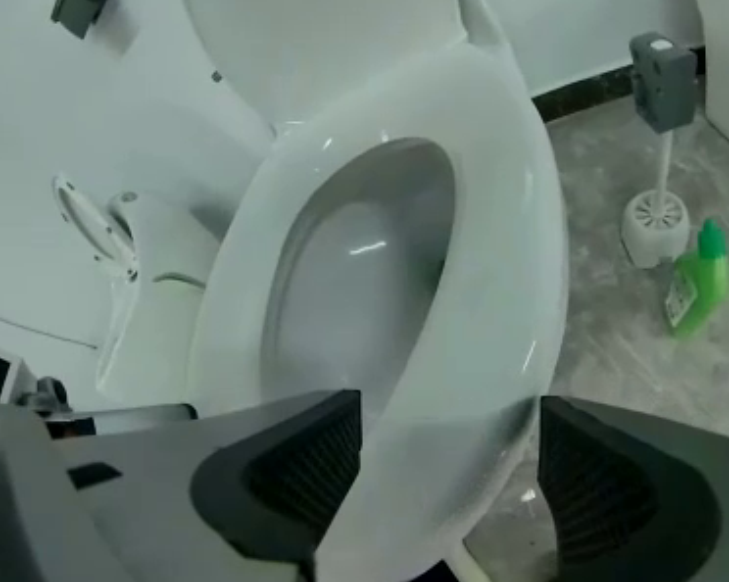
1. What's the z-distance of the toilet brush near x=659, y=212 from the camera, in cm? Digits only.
29.8
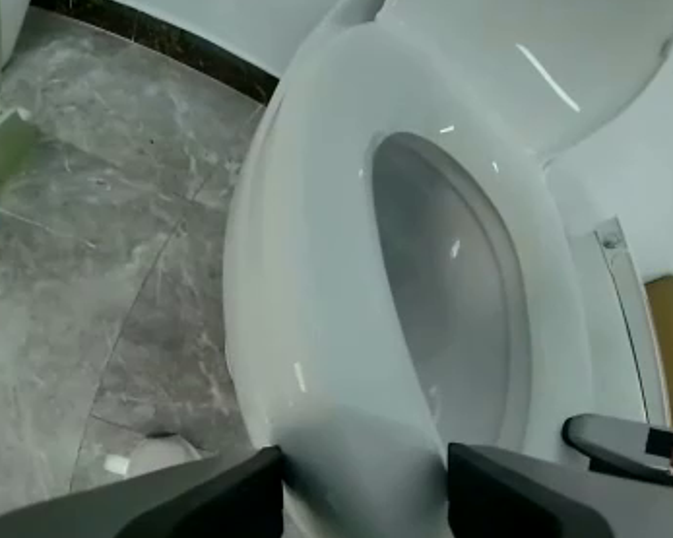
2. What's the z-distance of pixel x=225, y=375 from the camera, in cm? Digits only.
44.7
